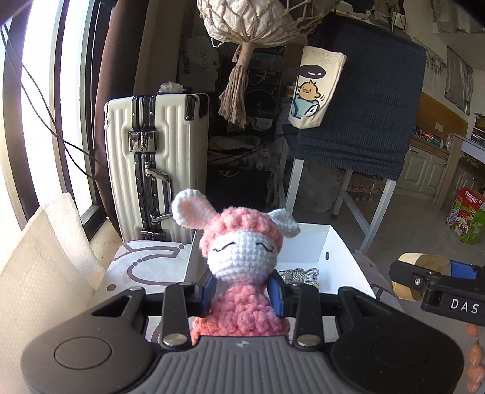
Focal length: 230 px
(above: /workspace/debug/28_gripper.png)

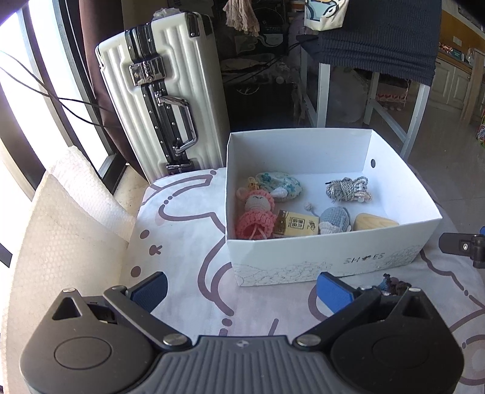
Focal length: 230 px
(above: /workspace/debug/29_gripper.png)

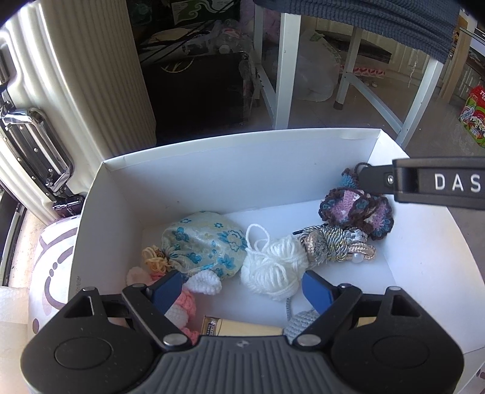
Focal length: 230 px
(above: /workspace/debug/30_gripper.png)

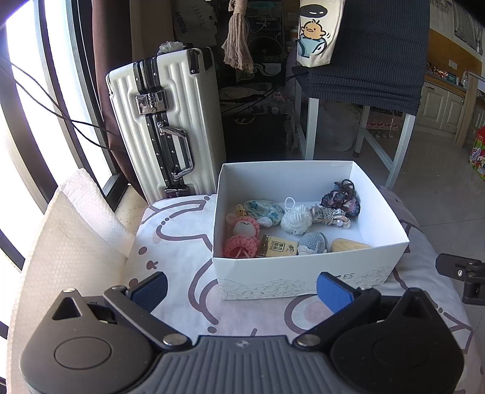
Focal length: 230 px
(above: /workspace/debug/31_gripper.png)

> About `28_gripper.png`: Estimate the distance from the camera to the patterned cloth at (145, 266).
495 mm
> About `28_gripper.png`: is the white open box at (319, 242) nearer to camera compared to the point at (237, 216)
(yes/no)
No
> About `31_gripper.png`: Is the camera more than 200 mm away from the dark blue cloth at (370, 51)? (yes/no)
Yes
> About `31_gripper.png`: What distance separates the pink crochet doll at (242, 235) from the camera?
396 mm
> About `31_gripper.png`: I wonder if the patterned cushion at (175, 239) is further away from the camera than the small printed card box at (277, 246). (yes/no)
Yes
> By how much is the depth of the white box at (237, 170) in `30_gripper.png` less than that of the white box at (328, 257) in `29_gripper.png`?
47 mm
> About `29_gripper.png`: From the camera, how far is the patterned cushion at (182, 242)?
407 mm
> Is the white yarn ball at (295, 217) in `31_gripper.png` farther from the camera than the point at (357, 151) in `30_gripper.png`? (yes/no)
Yes
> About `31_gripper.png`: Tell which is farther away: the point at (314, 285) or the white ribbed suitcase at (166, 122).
The white ribbed suitcase at (166, 122)
